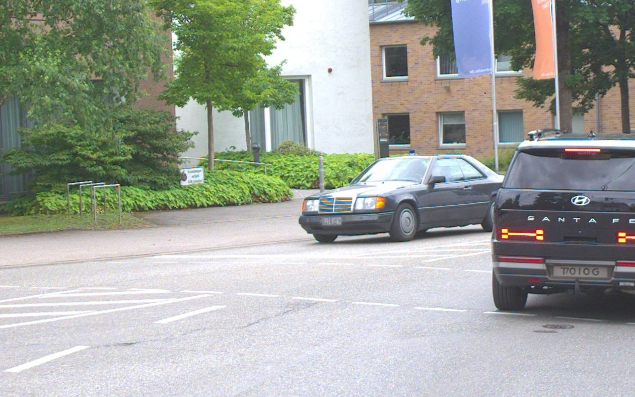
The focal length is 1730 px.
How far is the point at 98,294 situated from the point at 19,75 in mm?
11750

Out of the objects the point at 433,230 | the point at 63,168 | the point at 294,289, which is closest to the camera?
the point at 294,289

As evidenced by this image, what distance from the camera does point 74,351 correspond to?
13.8 metres

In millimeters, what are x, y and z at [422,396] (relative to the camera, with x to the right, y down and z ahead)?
(699, 1308, 11499)

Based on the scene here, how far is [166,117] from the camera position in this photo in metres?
37.1

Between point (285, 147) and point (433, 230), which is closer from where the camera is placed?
point (433, 230)

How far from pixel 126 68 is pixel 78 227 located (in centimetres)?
352

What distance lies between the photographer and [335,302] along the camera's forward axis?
683 inches

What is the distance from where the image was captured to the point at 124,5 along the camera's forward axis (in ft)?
97.0

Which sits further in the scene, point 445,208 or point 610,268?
point 445,208

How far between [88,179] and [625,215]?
851 inches

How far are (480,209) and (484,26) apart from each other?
776 inches

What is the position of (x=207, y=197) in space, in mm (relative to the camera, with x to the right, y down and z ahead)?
(-2374, -18, 37173)

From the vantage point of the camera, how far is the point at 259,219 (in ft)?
112

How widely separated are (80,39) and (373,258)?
10243mm

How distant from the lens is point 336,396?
11.3 metres

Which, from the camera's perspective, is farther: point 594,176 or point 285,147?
point 285,147

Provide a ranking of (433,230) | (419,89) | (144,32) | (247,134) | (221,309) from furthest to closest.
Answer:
1. (419,89)
2. (247,134)
3. (144,32)
4. (433,230)
5. (221,309)

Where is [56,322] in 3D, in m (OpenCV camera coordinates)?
(-2.38, 1.12, 15.66)

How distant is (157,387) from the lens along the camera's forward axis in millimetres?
11588

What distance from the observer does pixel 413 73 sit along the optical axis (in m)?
77.2

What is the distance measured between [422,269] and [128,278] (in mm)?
3587

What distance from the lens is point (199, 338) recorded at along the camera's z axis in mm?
14452
